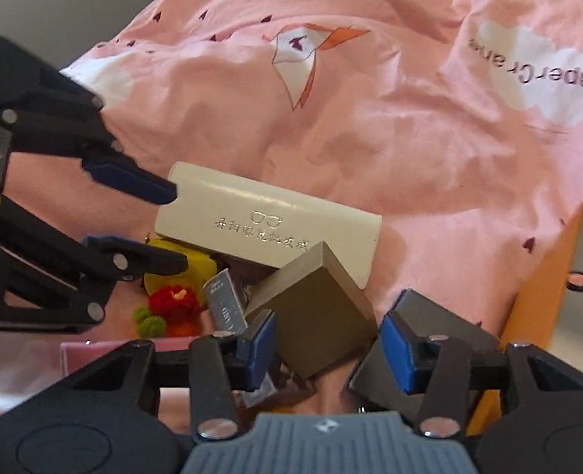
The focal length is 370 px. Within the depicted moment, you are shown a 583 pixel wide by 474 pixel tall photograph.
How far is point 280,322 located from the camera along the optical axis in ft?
0.712

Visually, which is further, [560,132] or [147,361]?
[560,132]

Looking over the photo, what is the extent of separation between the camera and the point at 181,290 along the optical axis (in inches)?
9.89

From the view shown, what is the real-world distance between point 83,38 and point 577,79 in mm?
1335

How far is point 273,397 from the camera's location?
203mm

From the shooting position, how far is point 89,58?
0.339 m

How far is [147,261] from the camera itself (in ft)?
0.557

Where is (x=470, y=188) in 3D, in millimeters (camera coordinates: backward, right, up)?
(-290, 147, 40)

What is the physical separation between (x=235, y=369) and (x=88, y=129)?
13.0 cm

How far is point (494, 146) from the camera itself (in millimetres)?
308

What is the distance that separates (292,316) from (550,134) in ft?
1.049

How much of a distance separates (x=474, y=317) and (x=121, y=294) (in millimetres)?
252

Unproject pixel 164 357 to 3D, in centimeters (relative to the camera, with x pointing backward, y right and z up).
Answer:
(-9.0, -3.3, -3.0)

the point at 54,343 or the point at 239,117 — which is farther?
the point at 239,117

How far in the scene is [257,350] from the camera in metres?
0.106

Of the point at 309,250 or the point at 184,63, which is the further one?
the point at 184,63

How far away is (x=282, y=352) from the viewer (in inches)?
8.72

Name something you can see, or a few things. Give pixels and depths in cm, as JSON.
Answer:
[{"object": "olive-brown box", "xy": [316, 314], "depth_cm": 21.4}, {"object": "thin grey card box", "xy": [225, 304], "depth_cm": 23.6}]
